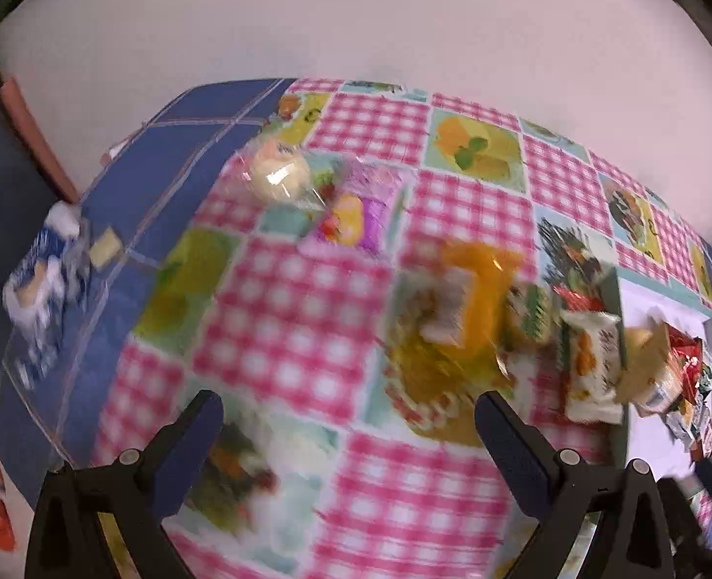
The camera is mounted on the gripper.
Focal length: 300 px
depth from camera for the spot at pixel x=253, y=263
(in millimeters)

232 millimeters

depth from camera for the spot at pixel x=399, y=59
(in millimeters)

326 millimeters

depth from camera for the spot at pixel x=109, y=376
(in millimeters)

183 millimeters

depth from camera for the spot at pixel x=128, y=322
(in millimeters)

206 millimeters

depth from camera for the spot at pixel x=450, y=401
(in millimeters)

185 millimeters

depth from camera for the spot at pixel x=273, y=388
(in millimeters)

188 millimeters

